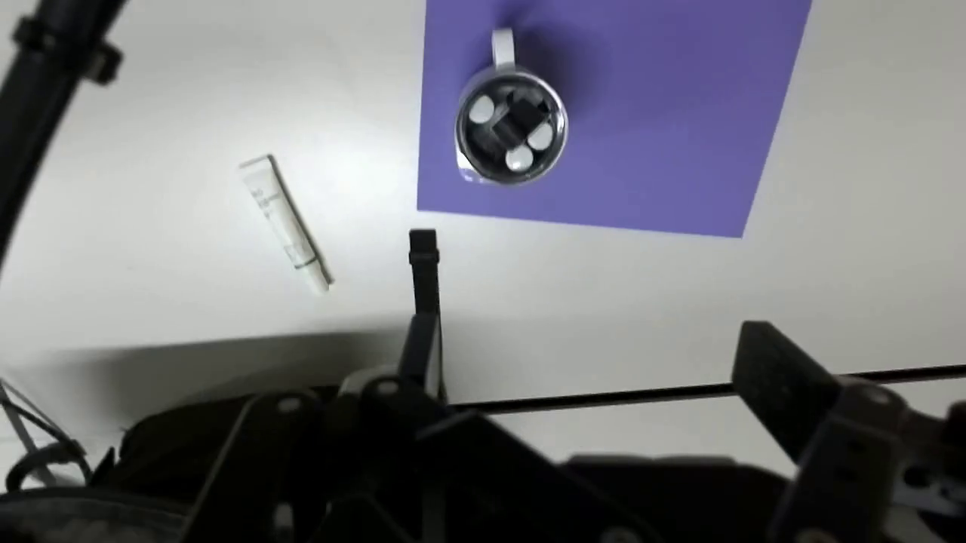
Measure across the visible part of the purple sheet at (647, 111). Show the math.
True size ≈ 32.8 cm
Edge pixels: (422, 101), (777, 118)
Size in the image = √((777 − 422)² + (118 − 101)²) = 355 px
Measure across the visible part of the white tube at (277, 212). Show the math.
True size ≈ 13.6 cm
Edge pixels: (252, 160), (314, 291)
Size in the image = √((314 − 252)² + (291 − 160)²) = 145 px
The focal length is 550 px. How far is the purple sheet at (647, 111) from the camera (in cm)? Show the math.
Depth = focal length × true size / size in the image = 550 × 32.8 / 355 = 50.8 cm
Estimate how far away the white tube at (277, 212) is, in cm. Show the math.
Depth = focal length × true size / size in the image = 550 × 13.6 / 145 = 51.6 cm
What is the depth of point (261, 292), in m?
0.576
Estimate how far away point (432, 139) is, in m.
0.512
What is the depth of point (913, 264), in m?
0.587
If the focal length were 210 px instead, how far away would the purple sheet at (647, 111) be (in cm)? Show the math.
Depth = focal length × true size / size in the image = 210 × 32.8 / 355 = 19.4 cm
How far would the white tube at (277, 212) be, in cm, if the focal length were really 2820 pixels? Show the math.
Depth = focal length × true size / size in the image = 2820 × 13.6 / 145 = 264.5 cm
